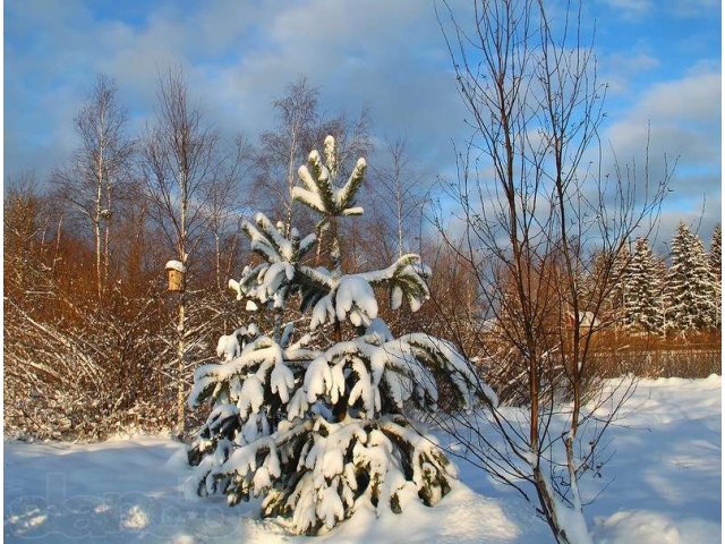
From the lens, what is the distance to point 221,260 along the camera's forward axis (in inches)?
585

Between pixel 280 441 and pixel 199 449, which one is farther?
pixel 199 449

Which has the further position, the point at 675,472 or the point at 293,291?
the point at 675,472

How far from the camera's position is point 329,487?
13.5ft

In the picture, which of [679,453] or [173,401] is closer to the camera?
[679,453]

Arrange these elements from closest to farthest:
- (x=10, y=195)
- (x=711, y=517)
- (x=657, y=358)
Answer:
(x=711, y=517) → (x=657, y=358) → (x=10, y=195)

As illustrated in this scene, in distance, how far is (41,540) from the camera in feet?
13.2

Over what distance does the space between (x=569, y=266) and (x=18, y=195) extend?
68.0 ft

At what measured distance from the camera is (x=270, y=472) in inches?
169

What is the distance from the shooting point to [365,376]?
413 centimetres

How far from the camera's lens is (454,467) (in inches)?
169

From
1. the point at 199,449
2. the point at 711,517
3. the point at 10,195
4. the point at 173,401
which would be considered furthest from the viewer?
the point at 10,195

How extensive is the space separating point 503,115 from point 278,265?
2090mm

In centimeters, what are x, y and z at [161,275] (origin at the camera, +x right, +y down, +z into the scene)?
(-342, 7, 1013)

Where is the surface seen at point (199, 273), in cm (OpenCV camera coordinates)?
(-367, 4, 1344)

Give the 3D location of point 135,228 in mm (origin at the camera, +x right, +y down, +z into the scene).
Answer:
(-6406, -1230, 16797)

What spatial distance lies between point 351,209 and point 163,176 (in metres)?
5.31

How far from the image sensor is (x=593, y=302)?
295cm

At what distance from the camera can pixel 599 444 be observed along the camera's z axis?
8078 mm

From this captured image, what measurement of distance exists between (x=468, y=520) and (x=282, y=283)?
82.1 inches

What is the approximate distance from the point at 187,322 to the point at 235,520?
5669mm

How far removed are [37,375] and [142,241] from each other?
121 inches

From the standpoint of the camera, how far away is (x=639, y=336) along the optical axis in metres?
10.6
